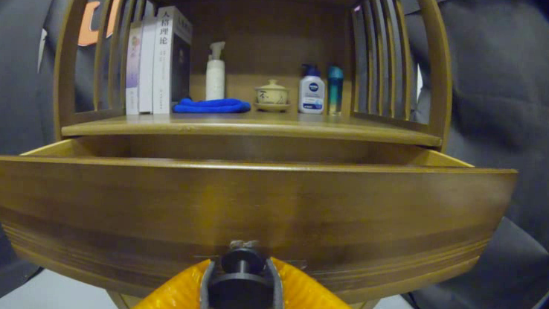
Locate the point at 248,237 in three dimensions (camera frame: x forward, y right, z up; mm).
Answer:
(144, -16, -60)

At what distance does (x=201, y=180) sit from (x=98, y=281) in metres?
0.161

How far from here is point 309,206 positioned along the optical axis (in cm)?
14.3

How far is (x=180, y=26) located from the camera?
42.4 centimetres

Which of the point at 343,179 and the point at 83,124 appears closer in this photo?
the point at 343,179

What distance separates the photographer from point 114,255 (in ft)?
0.458

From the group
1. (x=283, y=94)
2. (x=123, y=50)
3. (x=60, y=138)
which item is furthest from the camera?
(x=283, y=94)

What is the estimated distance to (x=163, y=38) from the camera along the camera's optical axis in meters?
0.380

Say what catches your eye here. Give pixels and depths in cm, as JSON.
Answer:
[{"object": "counter", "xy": [252, 127], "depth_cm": 25.9}, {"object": "brown wooden drawer", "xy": [245, 215], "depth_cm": 14.1}]

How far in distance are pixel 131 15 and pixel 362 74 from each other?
558 millimetres

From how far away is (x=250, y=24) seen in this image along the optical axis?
52.9 centimetres

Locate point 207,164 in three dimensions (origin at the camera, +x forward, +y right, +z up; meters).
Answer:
(0.131, -0.038, -0.007)

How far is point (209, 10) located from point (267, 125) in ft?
1.624

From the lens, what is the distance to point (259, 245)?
0.147 m

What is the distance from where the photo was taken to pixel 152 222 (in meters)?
0.136

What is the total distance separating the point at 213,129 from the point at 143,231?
5.92 inches

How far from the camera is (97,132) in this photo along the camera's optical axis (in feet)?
0.790

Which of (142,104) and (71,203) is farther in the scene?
(142,104)
